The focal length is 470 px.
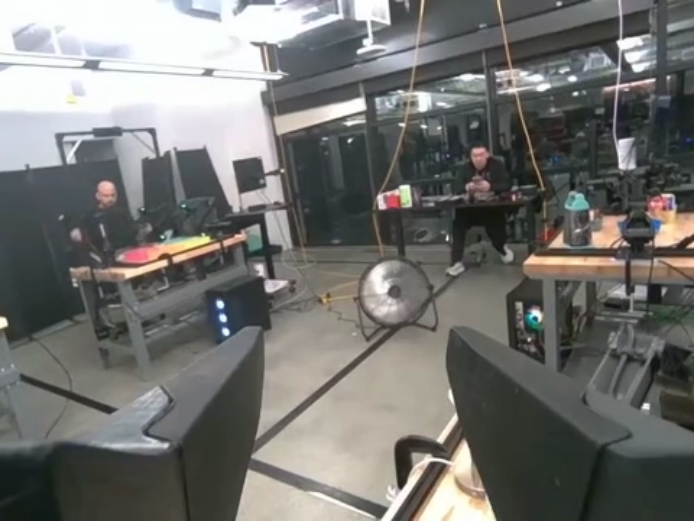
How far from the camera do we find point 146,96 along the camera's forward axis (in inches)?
195.66

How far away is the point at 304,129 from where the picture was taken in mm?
5963

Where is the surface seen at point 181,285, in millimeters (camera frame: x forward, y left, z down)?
(3663, 1323, 202)

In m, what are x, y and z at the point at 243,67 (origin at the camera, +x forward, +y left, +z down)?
(5.612, 1.257, -2.337)

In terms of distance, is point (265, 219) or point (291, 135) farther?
point (291, 135)

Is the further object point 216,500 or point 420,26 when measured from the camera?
point 420,26

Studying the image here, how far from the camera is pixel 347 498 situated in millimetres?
1995

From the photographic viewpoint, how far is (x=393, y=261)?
3551 mm

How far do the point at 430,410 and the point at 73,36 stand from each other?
14.864 feet

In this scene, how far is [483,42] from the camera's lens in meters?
5.058

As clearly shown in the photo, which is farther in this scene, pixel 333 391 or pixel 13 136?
pixel 13 136

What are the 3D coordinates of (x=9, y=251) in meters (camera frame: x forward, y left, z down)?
(3.888, 2.943, -0.082)

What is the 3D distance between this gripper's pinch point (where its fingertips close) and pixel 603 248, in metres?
2.280

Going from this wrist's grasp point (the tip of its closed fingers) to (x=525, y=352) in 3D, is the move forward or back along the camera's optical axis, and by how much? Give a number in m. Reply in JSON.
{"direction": "forward", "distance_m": 2.630}

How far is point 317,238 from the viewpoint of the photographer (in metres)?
6.033

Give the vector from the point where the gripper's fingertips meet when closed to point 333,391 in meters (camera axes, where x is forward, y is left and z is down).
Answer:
(2.787, 0.093, 0.792)

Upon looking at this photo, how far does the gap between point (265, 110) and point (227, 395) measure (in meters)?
6.424

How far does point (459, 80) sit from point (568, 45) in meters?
1.084

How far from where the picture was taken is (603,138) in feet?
13.841

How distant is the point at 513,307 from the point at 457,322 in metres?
1.029

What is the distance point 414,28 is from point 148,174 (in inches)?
132.00

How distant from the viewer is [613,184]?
9.636 ft

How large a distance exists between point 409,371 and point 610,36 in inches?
150.75

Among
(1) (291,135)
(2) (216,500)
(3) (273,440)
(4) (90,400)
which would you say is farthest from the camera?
(1) (291,135)

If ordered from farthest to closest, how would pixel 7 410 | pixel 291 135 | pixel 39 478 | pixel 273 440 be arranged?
pixel 291 135
pixel 7 410
pixel 273 440
pixel 39 478

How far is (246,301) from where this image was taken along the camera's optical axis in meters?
3.888

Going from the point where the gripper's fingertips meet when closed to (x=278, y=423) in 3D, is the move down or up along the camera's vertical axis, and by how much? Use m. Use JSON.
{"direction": "down", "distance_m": 0.901}
